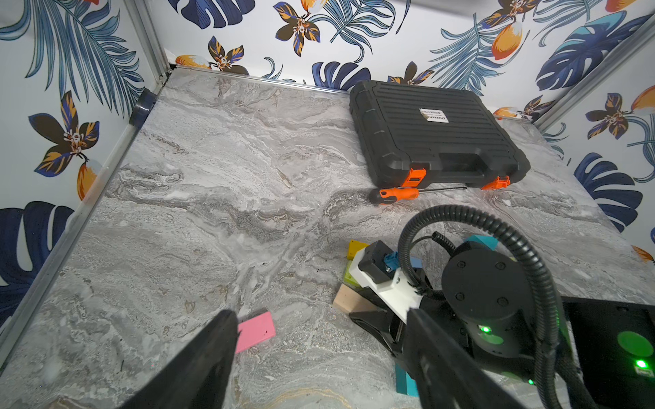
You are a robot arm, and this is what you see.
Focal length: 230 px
Q1. Judging by depth only, is the point at (123,313) nearer to the viewer than the point at (408,179)?
A) No
B) Yes
A1. B)

Q2. how far is the point at (313,294) from the point at (408,179) in real life
A) 27 centimetres
B) 51 centimetres
A2. A)

Q3. Could you estimate how far the point at (552,95) is from the camera?
A) 52 centimetres
B) 73 centimetres
A3. B)

